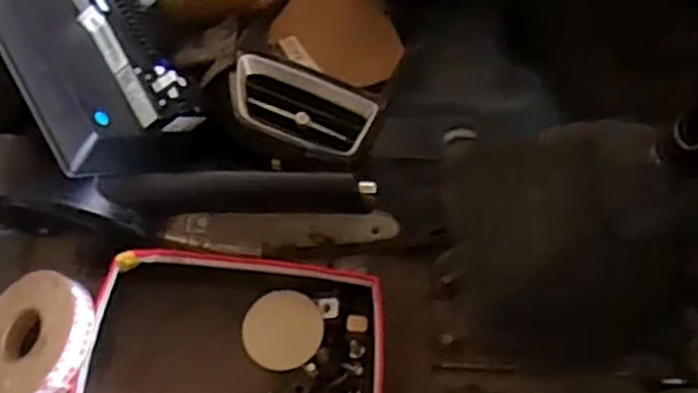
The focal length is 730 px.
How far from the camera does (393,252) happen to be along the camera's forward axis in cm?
62.9

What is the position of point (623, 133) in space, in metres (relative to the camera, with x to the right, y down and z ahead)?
(0.167, -0.038, 0.447)

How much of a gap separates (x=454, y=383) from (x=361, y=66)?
1.247ft

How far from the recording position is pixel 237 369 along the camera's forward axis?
56.8cm

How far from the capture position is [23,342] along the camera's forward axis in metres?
0.53

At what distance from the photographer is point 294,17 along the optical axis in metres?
0.83

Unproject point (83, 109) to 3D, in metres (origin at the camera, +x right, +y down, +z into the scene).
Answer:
(-0.191, -0.063, 0.529)

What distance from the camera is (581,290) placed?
0.51 meters

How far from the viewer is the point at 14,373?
0.51 meters

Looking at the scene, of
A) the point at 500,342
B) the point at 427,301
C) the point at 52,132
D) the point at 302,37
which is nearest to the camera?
the point at 52,132

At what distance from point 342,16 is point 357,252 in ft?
1.06

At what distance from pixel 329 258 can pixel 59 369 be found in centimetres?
23.6

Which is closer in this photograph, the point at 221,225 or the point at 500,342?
the point at 500,342

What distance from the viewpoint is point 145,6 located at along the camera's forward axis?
0.61 m

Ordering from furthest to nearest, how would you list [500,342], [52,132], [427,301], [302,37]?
[302,37] > [427,301] > [500,342] > [52,132]

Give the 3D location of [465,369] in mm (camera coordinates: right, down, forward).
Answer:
(92, 136, 579)

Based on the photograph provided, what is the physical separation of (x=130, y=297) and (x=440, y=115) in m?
0.34

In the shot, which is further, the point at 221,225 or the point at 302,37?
the point at 302,37

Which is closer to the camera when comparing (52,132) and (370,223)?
(52,132)

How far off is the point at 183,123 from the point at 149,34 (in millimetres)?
76

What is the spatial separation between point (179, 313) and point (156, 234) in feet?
0.22

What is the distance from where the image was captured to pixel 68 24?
56.9cm

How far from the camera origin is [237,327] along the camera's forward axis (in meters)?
0.58
